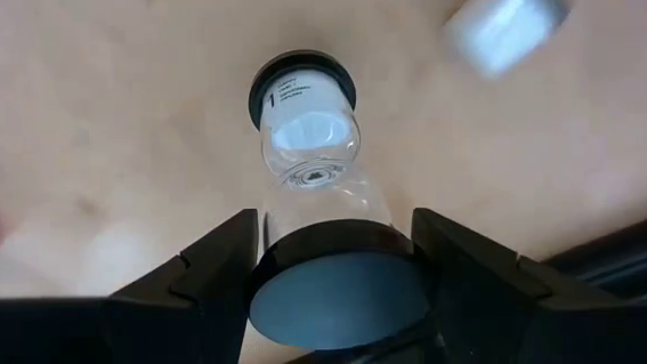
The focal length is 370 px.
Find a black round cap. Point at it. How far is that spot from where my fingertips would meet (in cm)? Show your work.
Where the fingertips would meet: at (335, 223), depth ≈ 10.9 cm
Black round cap: at (336, 296), depth ≈ 8.7 cm
Forward = object depth − fingertip depth = 8.7 − 10.9 = -2.2 cm
Right of the fingertips ≈ -0.2 cm
Down from the fingertips ≈ 1.3 cm
Total distance = √(forward² + right² + down²) = √((-2.2)² + (-0.2)² + 1.3²) = 2.6 cm
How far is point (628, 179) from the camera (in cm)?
24.6
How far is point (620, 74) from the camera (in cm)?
20.0
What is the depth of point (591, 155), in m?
0.23
